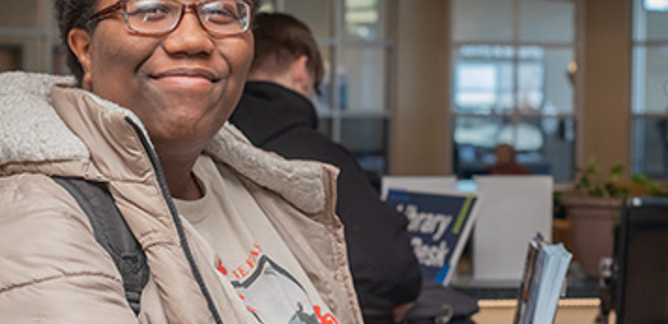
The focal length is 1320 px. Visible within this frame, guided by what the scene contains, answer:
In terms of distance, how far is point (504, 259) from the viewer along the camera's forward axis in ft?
14.7

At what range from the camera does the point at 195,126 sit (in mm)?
1399

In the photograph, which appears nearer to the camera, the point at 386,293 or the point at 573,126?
the point at 386,293

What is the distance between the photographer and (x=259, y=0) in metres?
1.54

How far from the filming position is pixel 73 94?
1.28 metres

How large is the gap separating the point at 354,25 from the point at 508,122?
90.0 inches

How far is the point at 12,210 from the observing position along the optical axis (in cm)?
114

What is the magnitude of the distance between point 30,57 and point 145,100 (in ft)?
41.5

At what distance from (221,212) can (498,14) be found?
48.6 feet

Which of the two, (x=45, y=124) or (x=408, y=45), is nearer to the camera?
(x=45, y=124)

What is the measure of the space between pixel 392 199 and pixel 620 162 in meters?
11.9

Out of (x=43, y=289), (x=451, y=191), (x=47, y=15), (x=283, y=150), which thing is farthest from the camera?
(x=47, y=15)

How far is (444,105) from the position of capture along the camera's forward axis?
15728 mm

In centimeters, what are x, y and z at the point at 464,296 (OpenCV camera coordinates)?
(36, 37, 366)

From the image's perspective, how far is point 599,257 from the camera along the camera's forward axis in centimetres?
469

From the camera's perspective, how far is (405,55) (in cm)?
1550

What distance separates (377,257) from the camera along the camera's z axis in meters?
3.14

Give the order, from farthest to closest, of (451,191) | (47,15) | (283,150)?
(47,15)
(451,191)
(283,150)

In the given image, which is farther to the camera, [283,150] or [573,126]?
[573,126]

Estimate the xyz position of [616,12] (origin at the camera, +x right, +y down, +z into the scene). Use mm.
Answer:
(3349, -1774, 15636)

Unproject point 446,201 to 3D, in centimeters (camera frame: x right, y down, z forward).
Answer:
(36, 13, 425)

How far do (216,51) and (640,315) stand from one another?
98.4 inches

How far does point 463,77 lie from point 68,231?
1498 centimetres
